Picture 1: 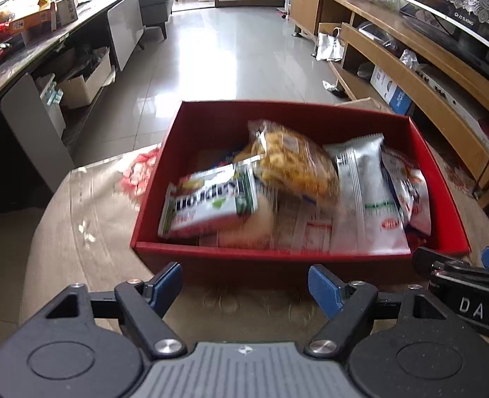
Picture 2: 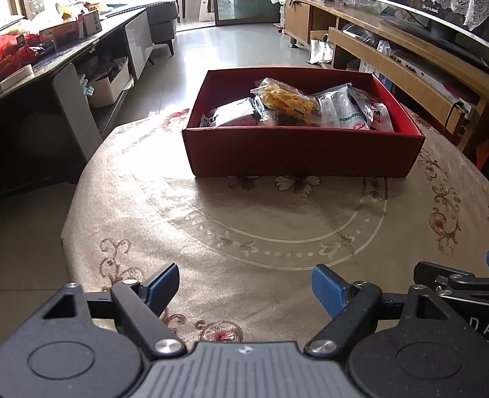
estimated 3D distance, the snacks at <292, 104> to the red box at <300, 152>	7.2 cm
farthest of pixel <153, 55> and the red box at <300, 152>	Pixel <153, 55>
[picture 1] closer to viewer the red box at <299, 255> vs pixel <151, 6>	The red box at <299, 255>
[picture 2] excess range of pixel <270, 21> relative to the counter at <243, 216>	200.3 cm
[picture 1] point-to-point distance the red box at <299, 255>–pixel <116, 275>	16.9 cm
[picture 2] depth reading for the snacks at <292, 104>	30.7 cm
